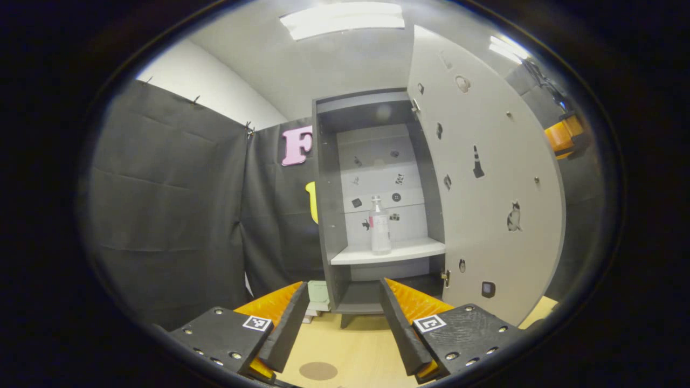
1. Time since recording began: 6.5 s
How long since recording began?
6.5 seconds
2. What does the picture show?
A fisheye view from a two-jawed gripper facing an open grey cabinet with a clear bottle on its shelf, beside black curtains.
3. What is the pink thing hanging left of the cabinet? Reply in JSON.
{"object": "letter F"}
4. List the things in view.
Gripper jaws, an open cabinet, a clear bottle, black curtains, a pink letter F, stickers and a ceiling light.
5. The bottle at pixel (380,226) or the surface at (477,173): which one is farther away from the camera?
the bottle at pixel (380,226)
